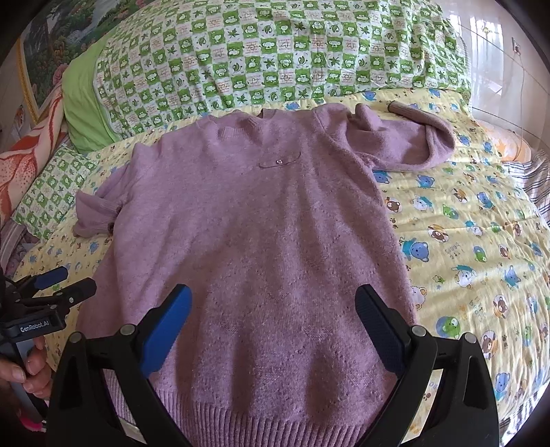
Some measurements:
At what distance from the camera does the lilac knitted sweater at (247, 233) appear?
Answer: 27.3 centimeters
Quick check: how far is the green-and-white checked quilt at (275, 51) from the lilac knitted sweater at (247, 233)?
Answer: 46.0 centimeters
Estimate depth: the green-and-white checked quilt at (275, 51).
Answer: 39.0 centimeters
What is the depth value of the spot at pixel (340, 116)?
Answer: 36.6 centimeters
